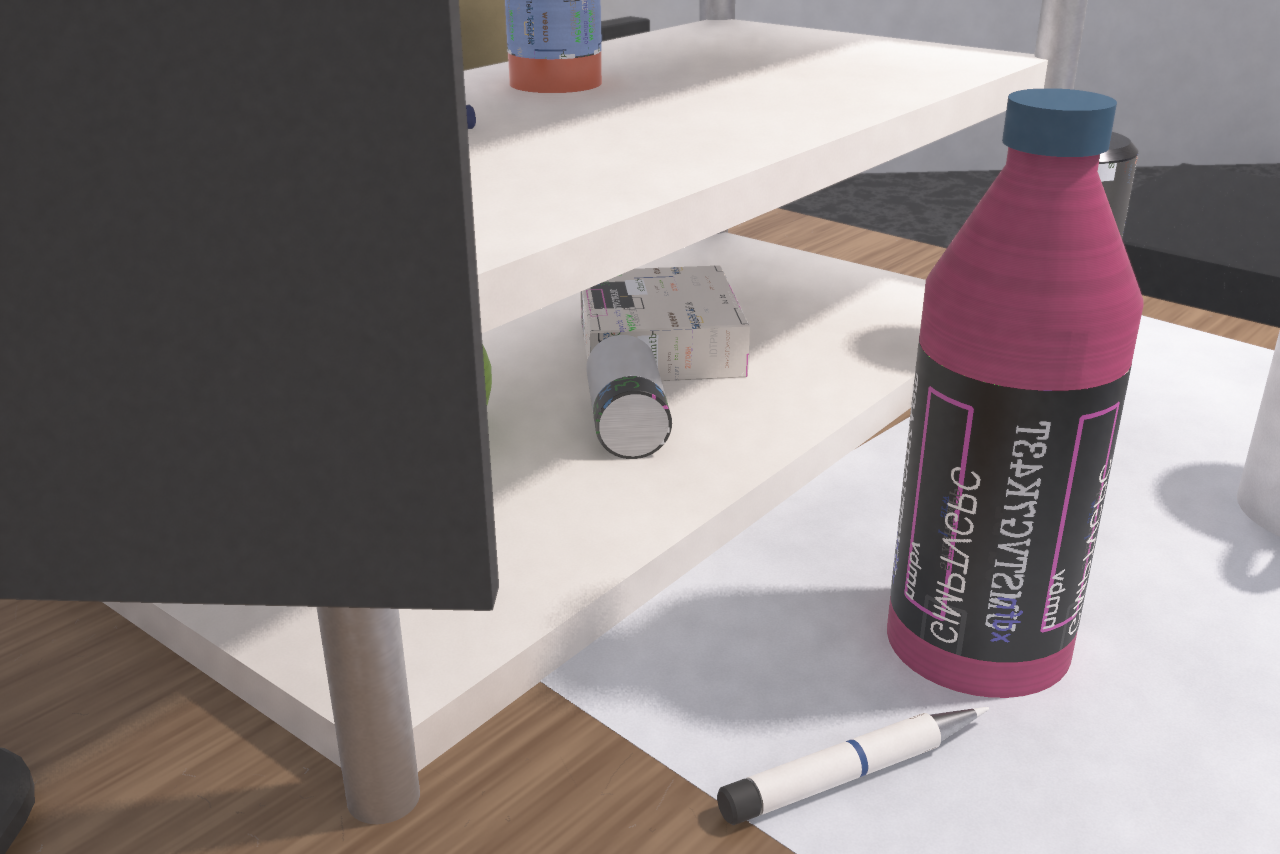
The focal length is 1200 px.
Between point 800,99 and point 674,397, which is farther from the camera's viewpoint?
point 674,397

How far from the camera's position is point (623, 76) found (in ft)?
1.898

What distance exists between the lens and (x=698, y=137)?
18.54 inches

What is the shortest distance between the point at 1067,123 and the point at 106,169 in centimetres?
25.2

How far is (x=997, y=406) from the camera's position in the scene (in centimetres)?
35.9

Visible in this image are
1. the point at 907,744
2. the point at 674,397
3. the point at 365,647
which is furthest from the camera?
the point at 674,397

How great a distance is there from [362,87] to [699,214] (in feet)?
0.756

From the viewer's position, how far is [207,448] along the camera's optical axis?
22.0 cm

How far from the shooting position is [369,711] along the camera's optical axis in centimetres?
33.7

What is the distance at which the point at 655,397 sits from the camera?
0.506 metres

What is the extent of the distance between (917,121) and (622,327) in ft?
0.540

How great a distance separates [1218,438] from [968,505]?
26.0 cm

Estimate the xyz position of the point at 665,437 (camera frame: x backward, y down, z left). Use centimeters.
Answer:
(-51.6, 0.5, -1.1)

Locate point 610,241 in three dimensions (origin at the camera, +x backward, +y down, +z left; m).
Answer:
(-0.375, -0.058, 0.009)

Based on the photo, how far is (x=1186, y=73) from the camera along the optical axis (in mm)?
3986

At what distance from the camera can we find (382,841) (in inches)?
13.80

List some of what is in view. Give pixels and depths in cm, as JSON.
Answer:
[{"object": "battery", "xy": [627, 397], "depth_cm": 50.5}, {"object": "box", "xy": [673, 320], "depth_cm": 58.5}]
